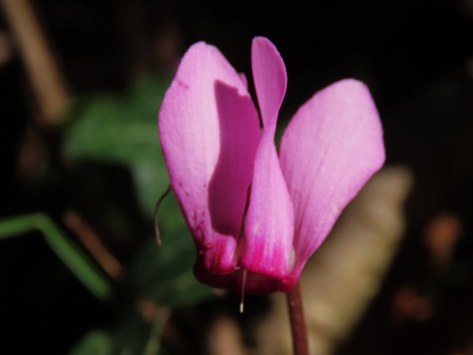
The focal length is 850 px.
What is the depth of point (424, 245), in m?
0.122
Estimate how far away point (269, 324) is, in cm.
11.5
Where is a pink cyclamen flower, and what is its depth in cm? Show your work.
Location: (252, 170)
Opposite edges: (252, 40), (273, 290)
Apparent size = sqrt((273 - 252)^2 + (290 - 40)^2) = 251 px
True size ≈ 2.0 cm
Distance from the camera = focal length * true size / apparent size = 850 * 2.0 / 251 = 6.8 cm
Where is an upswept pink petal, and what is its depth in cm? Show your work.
Location: (269, 175)
Opposite edges: (265, 39), (269, 276)
Apparent size = sqrt((269 - 265)^2 + (276 - 39)^2) = 237 px
True size ≈ 1.9 cm
Distance from the camera = focal length * true size / apparent size = 850 * 1.9 / 237 = 6.8 cm
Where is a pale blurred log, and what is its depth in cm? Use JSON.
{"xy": [322, 297], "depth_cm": 11.3}
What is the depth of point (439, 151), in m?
0.117
